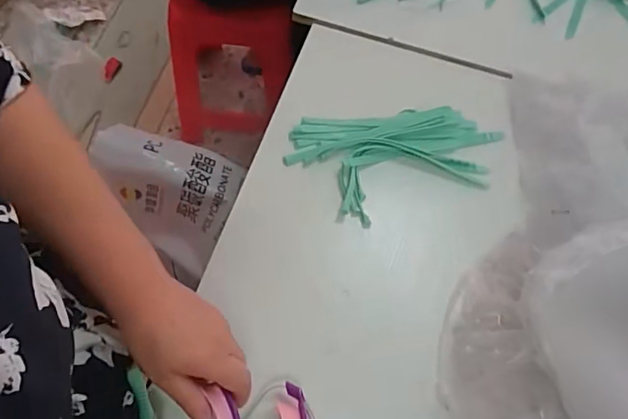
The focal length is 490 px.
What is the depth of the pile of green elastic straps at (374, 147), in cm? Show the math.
Edge pixels: (284, 157), (499, 139)
Real size ≈ 26.0 cm
Size in the image = √((499 - 284)² + (157 - 139)²) = 216 px
Depth = focal length × real size / size in the image = 490 × 26.0 / 216 = 59.0 cm
